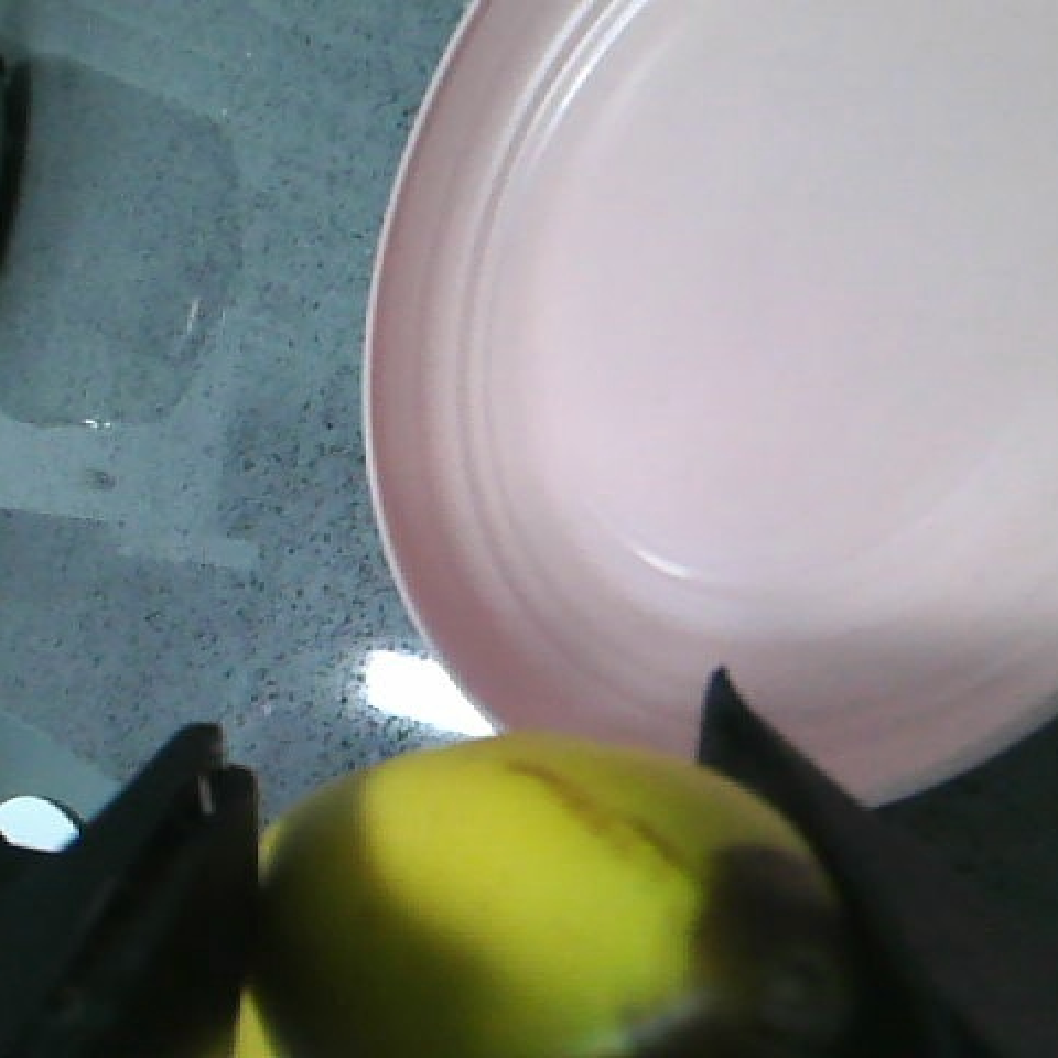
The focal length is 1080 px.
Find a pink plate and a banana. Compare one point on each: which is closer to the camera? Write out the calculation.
Pink plate: at (768, 314), depth ≈ 20.5 cm
Banana: at (508, 893), depth ≈ 7.4 cm
Compare the depths: 7.4 < 20.5
Answer: banana
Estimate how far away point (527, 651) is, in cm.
23.6
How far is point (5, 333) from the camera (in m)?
0.634
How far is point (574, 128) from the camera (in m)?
0.251
